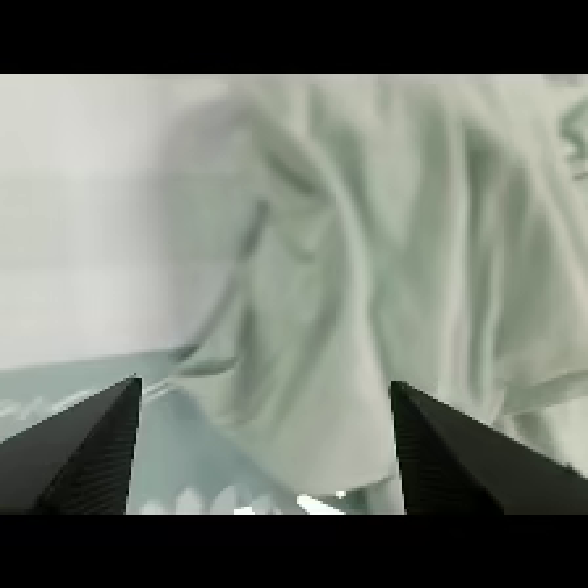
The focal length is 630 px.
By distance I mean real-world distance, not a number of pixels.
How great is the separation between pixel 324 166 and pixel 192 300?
0.09m

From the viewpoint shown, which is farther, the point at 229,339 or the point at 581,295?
the point at 581,295

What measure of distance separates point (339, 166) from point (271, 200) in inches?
1.59

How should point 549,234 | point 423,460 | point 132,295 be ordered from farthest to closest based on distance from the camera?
point 549,234, point 132,295, point 423,460

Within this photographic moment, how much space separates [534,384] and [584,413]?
0.190 ft

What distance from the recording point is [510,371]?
15.30 inches

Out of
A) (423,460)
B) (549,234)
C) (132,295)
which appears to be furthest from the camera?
(549,234)

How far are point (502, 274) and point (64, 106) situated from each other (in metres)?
0.26

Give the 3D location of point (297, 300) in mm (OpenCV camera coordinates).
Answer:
(12, -2, 310)

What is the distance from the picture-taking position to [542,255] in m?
0.38

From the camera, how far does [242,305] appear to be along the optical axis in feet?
0.97

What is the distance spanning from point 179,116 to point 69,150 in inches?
1.91

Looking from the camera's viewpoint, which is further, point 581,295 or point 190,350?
point 581,295

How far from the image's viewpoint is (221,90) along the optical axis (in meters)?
0.27

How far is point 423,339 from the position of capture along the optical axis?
0.35 m

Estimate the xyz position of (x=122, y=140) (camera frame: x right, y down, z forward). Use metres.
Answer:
(-0.062, -0.067, 0.258)

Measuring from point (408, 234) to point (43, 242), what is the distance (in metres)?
0.18

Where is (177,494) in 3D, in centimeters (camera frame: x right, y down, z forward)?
(-4.6, 9.0, 29.8)

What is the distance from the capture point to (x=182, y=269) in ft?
0.92

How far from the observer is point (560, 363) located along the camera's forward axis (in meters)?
0.41

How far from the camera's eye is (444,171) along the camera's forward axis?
1.104 feet

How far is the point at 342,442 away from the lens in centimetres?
33.9
